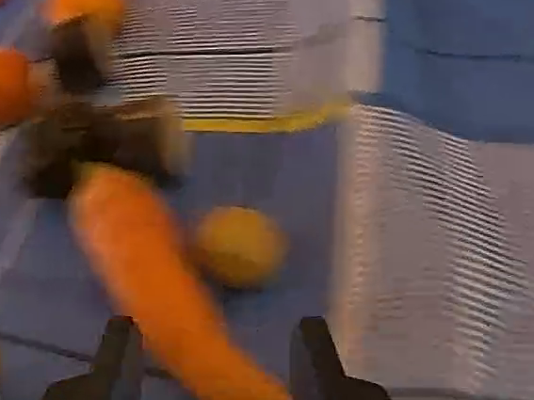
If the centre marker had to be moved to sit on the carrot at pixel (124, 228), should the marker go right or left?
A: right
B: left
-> B
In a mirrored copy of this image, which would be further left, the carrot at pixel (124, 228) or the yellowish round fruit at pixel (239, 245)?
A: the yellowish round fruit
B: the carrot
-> A
